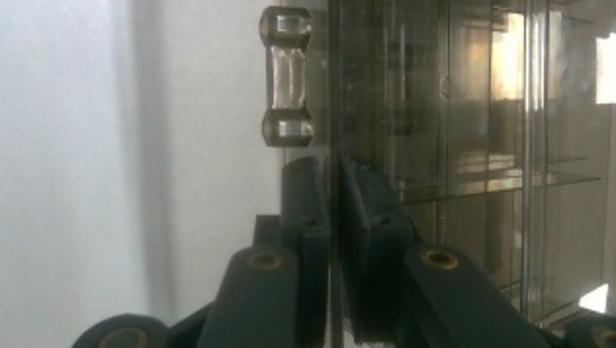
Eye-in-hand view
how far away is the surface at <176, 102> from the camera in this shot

Looks like 17.6 cm.

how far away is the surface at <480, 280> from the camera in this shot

Looks like 6.7 cm.

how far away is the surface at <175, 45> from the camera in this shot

Looks like 17.3 cm.

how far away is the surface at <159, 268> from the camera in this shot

Looks like 17.9 cm.

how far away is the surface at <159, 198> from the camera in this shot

Looks like 17.6 cm.

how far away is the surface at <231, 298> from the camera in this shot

Looks like 6.1 cm.

